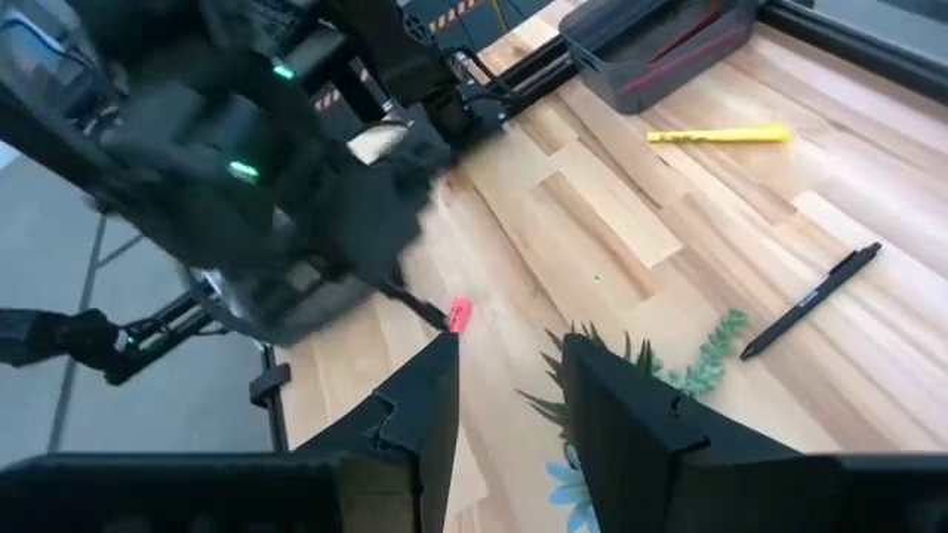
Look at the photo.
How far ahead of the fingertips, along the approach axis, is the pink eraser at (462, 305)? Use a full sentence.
Only counting the approach direction, the pink eraser at (462, 305) is forward of the fingertip plane by 390 mm.
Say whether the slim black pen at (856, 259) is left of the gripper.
no
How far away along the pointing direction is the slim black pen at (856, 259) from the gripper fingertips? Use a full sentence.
Depth-wise, along the approach, the slim black pen at (856, 259) lies in front of the fingers by 273 mm.
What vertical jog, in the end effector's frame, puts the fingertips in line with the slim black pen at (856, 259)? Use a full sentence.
The gripper's vertical error to the slim black pen at (856, 259), expressed in its own frame, is 73 mm down.
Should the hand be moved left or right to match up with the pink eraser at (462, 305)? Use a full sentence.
The pink eraser at (462, 305) is positioned to the gripper's left.
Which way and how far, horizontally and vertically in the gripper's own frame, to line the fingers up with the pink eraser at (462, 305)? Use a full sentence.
To line the gripper up with the pink eraser at (462, 305) in its own frame, it should move 19 mm left and 168 mm down.
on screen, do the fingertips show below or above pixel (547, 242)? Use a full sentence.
In the picture, the fingertips are below pixel (547, 242).
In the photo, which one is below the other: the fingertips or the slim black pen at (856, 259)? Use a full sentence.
In the photo, the fingertips are below the slim black pen at (856, 259).
